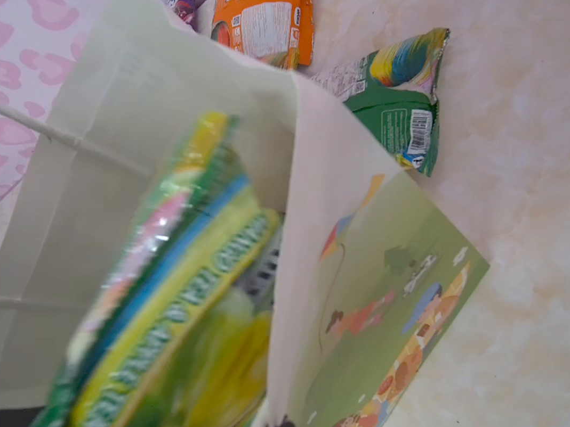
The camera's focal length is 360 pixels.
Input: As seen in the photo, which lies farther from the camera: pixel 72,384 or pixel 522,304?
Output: pixel 522,304
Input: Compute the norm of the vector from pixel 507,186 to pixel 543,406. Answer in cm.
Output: 15.4
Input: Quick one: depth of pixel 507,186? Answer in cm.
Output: 29.9
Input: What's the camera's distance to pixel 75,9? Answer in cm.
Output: 54.3
